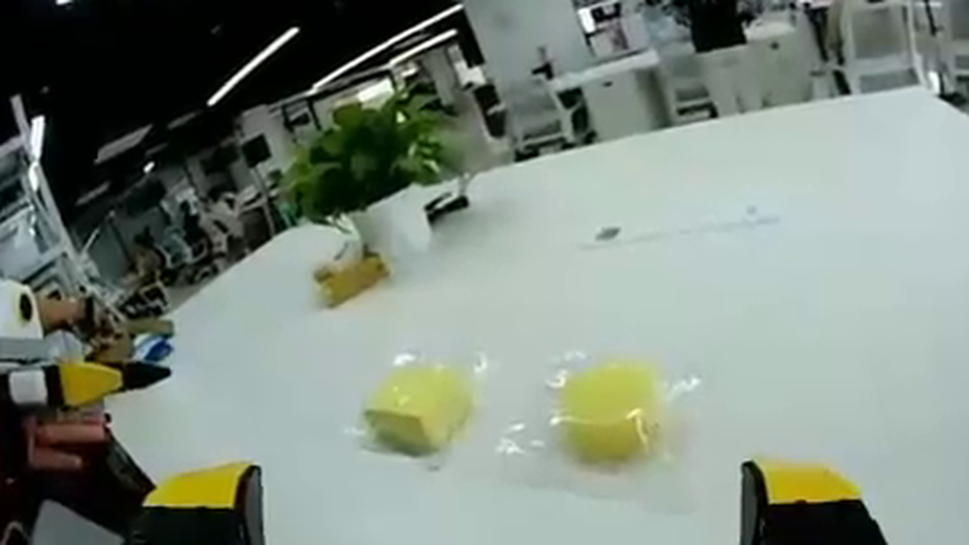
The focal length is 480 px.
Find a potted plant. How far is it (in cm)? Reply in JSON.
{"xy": [357, 166], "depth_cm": 81.1}
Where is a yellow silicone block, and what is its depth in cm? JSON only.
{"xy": [611, 416], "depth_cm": 32.0}
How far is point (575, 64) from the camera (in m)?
5.450
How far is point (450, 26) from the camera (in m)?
5.486
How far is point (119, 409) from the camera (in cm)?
81.1
